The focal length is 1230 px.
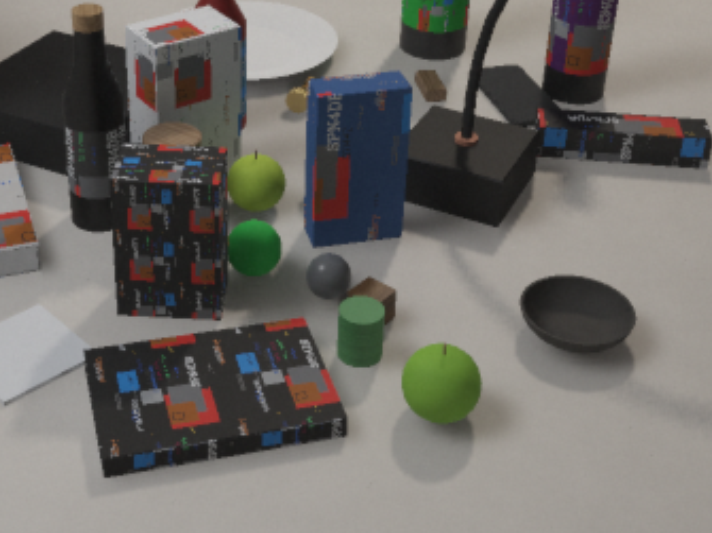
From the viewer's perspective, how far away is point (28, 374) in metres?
1.04

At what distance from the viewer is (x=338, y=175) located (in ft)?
3.88

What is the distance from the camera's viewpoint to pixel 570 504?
38.00 inches

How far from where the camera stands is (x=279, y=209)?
128.2 cm

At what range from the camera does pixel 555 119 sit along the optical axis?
4.551 ft

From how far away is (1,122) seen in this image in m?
1.31

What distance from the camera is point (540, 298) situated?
1.15 metres

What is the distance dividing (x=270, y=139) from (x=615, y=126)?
38.8 cm

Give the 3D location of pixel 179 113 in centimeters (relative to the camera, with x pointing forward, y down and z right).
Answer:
(124.0, -15.6, -18.0)

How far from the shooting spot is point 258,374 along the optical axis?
3.402ft

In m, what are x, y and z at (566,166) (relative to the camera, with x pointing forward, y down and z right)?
(1.381, -0.112, 0.235)

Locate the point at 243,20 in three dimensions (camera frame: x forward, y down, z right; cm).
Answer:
(134.5, -27.4, -12.5)

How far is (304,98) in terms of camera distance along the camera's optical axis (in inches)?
56.75
